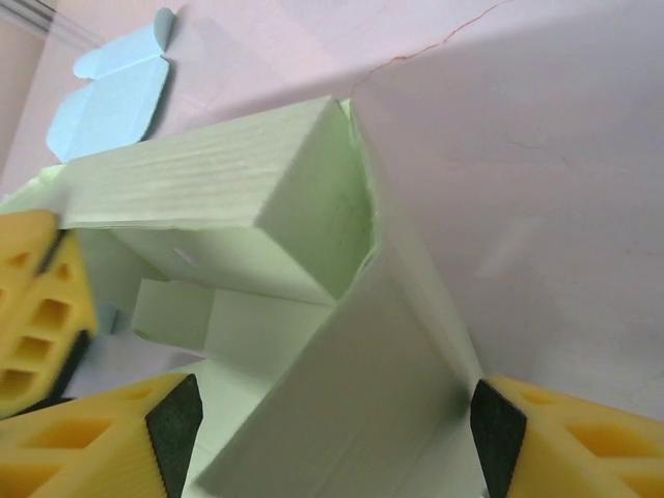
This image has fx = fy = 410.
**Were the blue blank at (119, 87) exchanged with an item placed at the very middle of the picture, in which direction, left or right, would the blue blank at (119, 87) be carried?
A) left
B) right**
B

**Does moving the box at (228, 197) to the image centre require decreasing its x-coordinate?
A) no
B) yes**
A

